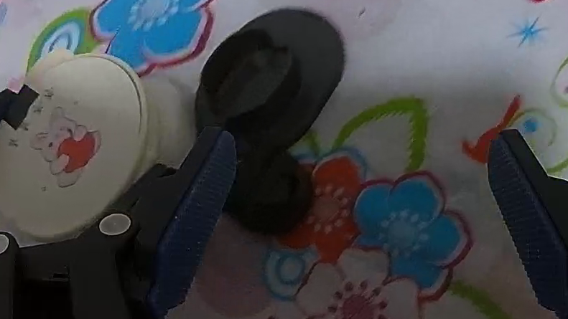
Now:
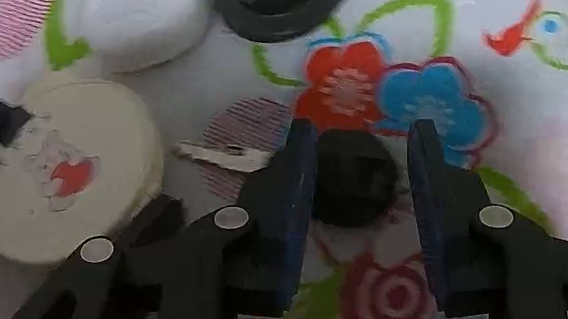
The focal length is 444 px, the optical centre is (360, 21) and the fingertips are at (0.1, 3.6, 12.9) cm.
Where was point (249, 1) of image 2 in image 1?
[225, 122]
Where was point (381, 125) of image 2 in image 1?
[358, 242]
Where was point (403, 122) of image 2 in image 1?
[378, 239]
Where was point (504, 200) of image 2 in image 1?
[478, 311]
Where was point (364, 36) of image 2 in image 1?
[340, 151]
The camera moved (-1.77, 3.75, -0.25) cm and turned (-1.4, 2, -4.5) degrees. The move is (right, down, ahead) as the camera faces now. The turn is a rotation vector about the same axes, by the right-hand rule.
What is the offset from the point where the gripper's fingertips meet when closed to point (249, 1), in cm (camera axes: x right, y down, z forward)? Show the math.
Match in image 1: (225, 122)
Lens distortion: small
Without the rotation = (225, 122) rotated by (1.4, -2, 4.5) degrees = (201, 100)
Disparity in y = 100 − 1 = 99 px
Pixels from centre = 100 − 21 = 79 px
Depth = (focal length × move down − pixels from centre × move ahead) / disparity = (444 × 3.75 − 79 × (-0.25)) / 99 = (1665 − (-19.75)) / 99 = 1684.75 / 99 = 17.0 cm
Right of the camera ≈ -4.4 cm
Down from the camera ≈ -0.8 cm
From the fingertips = (right, down, depth) − fingertips = (-4.4, -0.8, 17.0) − (0.1, 3.6, 12.9) = (-4.5, -4.4, 4.1) cm
Would the fingertips close on that exact spot? no
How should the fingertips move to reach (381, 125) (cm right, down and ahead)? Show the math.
Match in image 1: (358, 242)
Lens distortion: too large to triangulate
Depth ≈ 14.0 cm
Right of the camera = (x − centre x) × depth / focal length = (381 − 360) × 14.0 / 444 = 0.7 cm
Down from the camera = (y − centre y) × depth / focal length = (125 − 21) × 14.0 / 444 = 3.3 cm
From the fingertips = (right, down, depth) − fingertips = (0.7, 3.3, 14.0) − (0.1, 3.6, 12.9) = (0.6, -0.3, 1.1) cm
Would the fingertips close on that exact spot? maybe
